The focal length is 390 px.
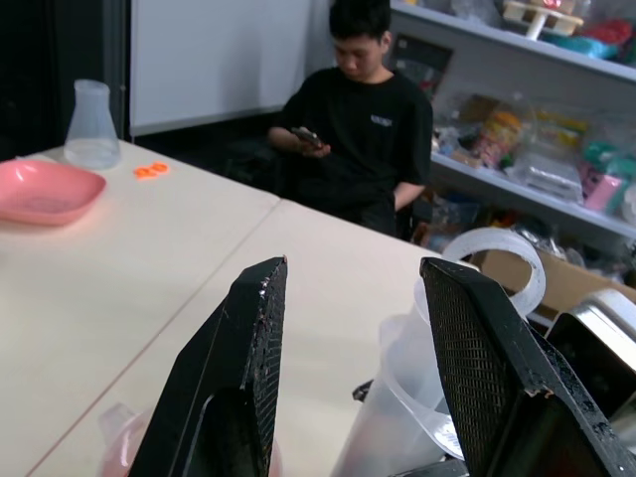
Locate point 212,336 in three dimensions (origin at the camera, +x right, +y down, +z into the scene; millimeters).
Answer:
(-19, 17, 69)

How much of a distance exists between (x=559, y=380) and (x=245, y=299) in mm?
56

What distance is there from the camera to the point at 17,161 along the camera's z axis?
557 mm

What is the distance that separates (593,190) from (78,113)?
62.20 inches

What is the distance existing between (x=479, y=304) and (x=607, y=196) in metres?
1.643

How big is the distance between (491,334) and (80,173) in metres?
0.660

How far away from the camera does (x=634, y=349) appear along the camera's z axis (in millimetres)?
161

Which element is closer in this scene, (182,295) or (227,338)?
(227,338)

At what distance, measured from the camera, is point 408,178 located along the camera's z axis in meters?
1.249

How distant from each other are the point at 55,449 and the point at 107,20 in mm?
939

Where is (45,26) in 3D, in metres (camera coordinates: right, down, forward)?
(-0.664, -0.522, 0.942)

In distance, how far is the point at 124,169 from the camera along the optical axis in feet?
2.262

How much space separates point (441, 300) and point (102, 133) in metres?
0.722

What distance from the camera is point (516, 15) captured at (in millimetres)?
1340

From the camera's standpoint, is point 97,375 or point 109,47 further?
point 109,47

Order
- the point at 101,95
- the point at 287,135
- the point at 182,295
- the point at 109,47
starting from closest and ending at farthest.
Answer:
the point at 182,295
the point at 101,95
the point at 109,47
the point at 287,135

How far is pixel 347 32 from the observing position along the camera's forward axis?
1.038 meters

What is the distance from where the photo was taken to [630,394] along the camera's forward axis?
0.160 metres

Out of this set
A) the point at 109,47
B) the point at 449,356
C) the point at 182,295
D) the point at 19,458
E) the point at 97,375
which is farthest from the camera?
the point at 109,47

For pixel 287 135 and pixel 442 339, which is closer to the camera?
pixel 442 339

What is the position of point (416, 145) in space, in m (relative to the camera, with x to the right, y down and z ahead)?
(0.306, -0.293, 1.210)

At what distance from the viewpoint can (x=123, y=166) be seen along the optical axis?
698 mm

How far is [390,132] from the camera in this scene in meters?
1.202
